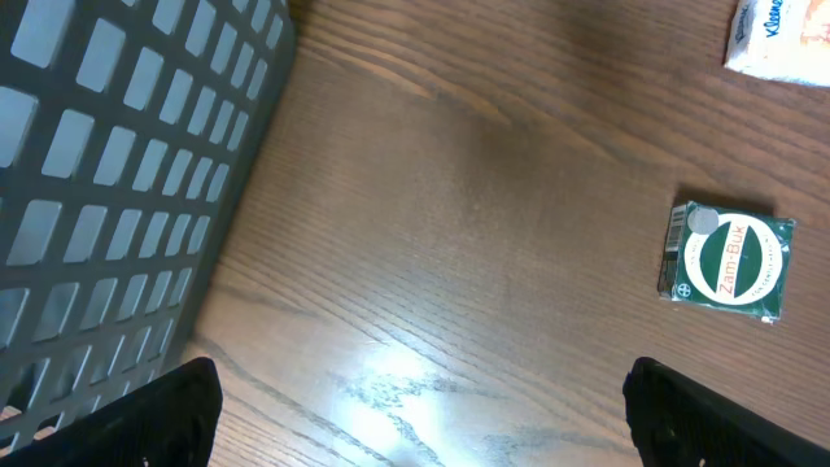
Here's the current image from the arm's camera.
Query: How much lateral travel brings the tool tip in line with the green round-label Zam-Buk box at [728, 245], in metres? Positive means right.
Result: 0.192
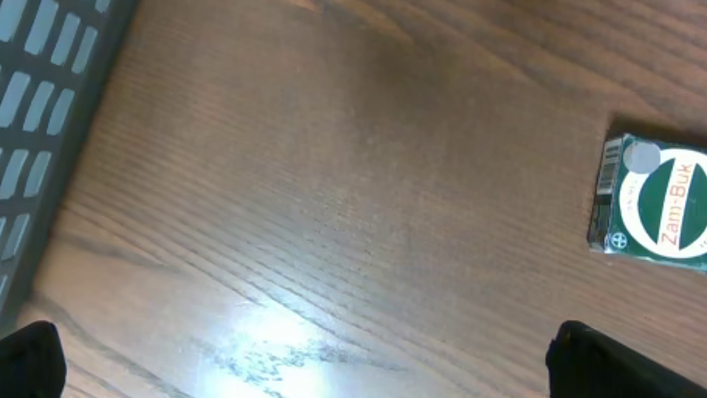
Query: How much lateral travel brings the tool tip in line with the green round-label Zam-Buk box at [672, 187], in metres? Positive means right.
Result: 0.192
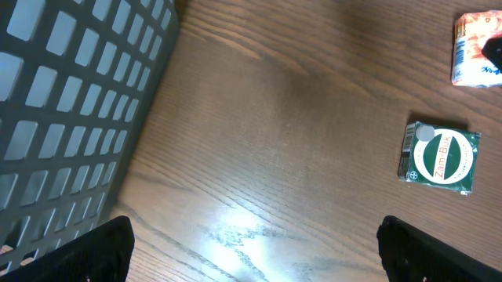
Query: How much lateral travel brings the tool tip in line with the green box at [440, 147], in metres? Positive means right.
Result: 0.192
